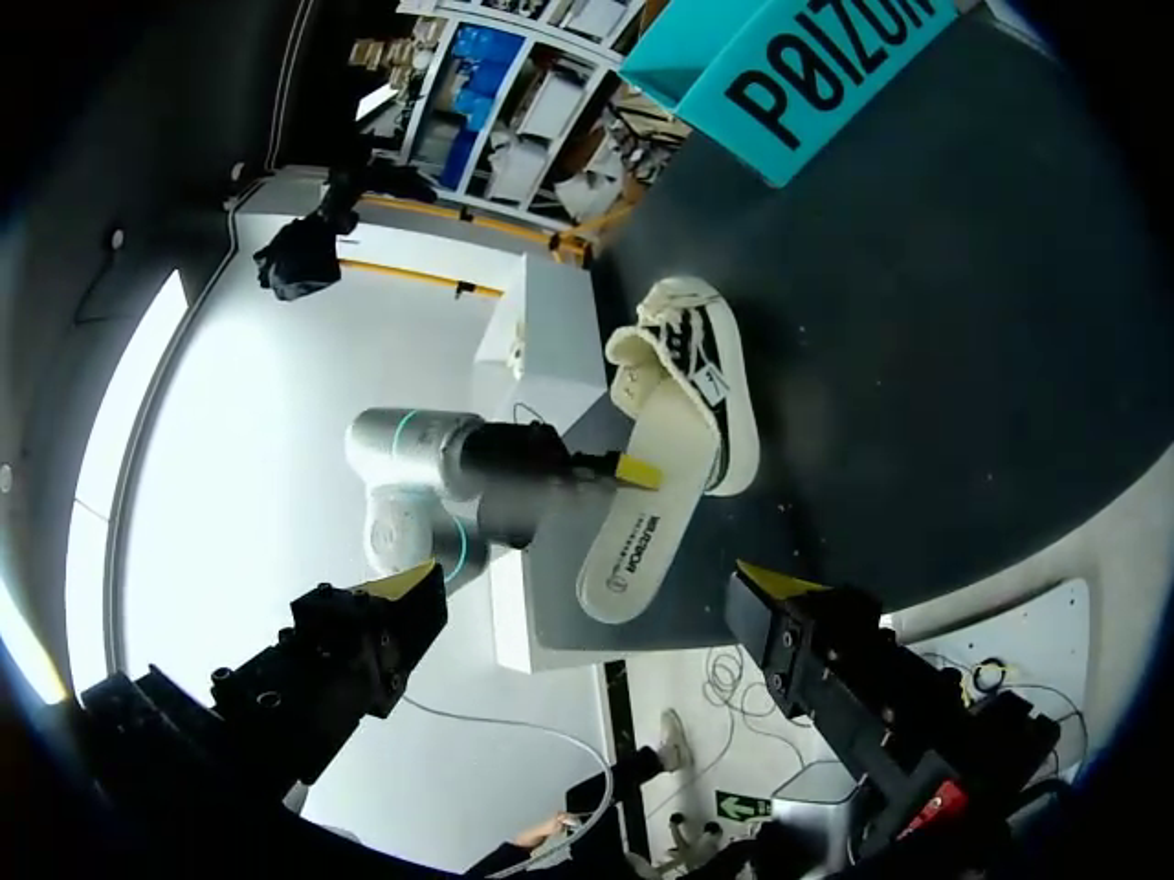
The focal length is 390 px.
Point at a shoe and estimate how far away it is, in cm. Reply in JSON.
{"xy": [683, 340], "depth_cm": 35.1}
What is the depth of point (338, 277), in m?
1.215
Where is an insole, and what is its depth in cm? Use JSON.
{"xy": [642, 532], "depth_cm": 30.5}
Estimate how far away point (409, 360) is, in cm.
178.0
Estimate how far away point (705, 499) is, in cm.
39.5
